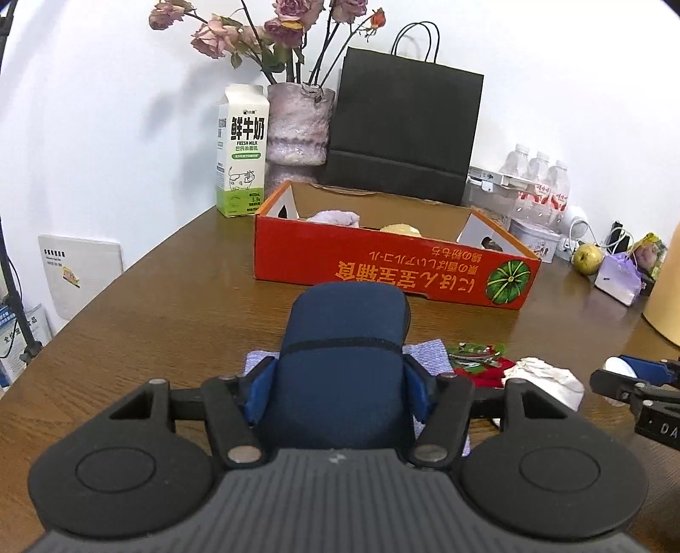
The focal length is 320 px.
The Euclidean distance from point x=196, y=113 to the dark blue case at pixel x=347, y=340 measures 686 millimeters.
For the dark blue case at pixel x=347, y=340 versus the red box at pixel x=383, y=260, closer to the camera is the dark blue case.
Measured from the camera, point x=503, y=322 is 325 millimeters away.
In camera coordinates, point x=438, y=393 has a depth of 98 millimeters.
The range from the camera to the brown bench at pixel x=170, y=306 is 270 millimeters.
